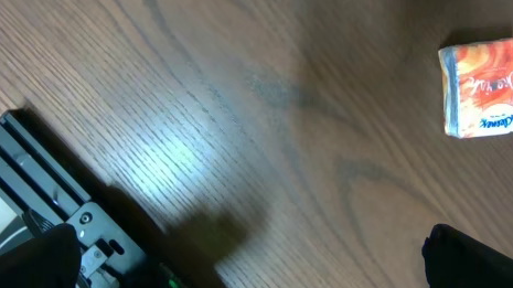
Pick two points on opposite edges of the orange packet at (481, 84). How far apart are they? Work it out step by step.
Physical span ≈ 7.1 cm
Endpoints: (477, 44), (486, 135)
Span in the image = √((486 − 477)² + (135 − 44)²) = 91 px
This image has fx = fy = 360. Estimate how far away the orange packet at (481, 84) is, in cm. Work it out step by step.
Depth = focal length × physical span ÷ span in the image = 360 × 7.1 ÷ 91 = 28.1 cm
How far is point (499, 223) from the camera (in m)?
0.310
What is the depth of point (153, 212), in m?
0.324
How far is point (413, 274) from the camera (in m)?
0.317
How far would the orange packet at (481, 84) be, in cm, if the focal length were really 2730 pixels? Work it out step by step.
Depth = focal length × physical span ÷ span in the image = 2730 × 7.1 ÷ 91 = 213.0 cm
